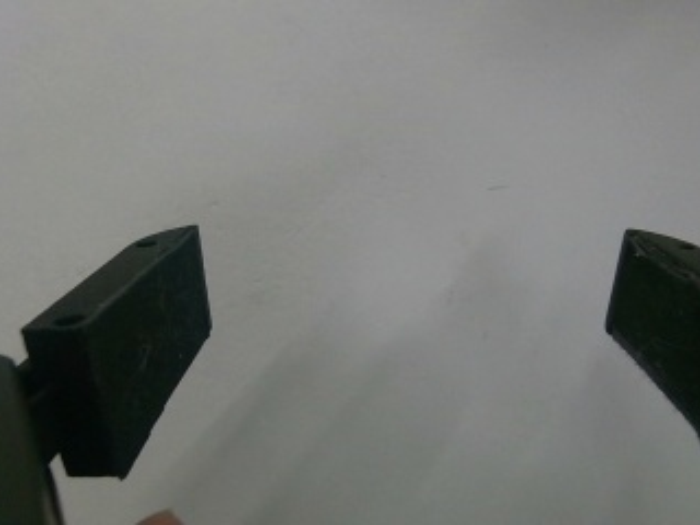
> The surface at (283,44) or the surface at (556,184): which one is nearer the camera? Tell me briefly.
Going with the surface at (556,184).
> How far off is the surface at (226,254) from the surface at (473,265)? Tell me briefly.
About 77 millimetres.
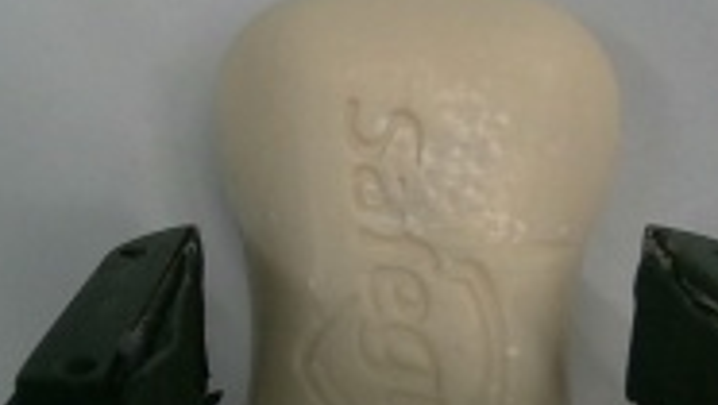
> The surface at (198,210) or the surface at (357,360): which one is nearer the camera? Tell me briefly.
Going with the surface at (357,360).
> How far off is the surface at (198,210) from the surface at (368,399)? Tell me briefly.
About 58 millimetres.
